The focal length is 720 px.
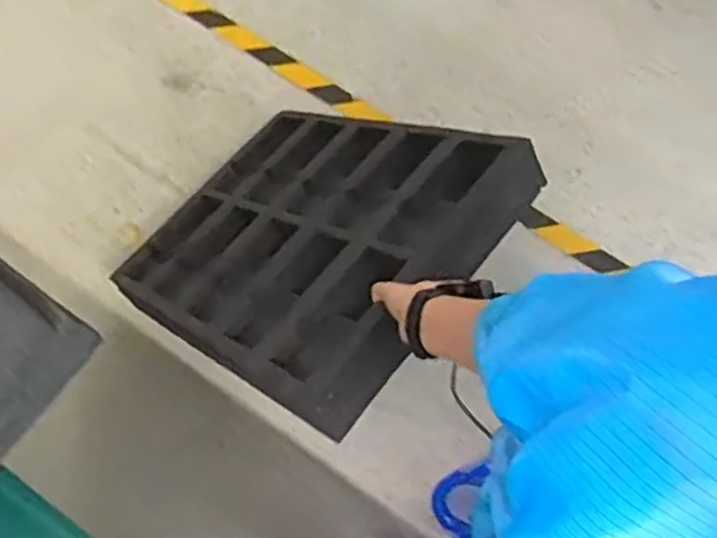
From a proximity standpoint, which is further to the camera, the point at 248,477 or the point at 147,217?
the point at 147,217

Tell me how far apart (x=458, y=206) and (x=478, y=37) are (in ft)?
1.786

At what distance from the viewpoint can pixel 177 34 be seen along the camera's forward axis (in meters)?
1.429

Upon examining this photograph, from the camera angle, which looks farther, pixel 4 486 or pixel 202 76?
pixel 202 76

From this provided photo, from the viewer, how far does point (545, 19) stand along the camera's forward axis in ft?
4.385

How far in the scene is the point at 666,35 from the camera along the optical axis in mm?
1431

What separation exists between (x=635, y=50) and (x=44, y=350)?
3.992ft

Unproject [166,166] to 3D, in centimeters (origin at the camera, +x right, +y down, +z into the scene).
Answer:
(-35.4, -19.0, 136.1)

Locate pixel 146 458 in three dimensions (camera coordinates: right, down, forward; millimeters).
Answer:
(-338, 303, 1177)

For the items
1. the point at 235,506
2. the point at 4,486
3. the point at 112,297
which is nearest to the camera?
the point at 4,486

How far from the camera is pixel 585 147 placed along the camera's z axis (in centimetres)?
130.9

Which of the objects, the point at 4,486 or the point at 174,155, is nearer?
the point at 4,486

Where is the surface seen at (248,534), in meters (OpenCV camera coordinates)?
(-0.173, 0.419, 1.155)

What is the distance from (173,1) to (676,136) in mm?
1010

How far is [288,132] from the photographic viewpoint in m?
1.238

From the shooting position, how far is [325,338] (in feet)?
2.925

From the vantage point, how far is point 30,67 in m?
1.495

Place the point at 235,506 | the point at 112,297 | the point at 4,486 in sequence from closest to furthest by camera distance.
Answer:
the point at 4,486 < the point at 235,506 < the point at 112,297

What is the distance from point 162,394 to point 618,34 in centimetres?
104.8

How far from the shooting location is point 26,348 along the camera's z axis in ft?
1.500

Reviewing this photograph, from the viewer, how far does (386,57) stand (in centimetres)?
138.0

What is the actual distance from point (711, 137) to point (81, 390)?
121.0cm

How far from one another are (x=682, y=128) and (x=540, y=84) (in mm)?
274
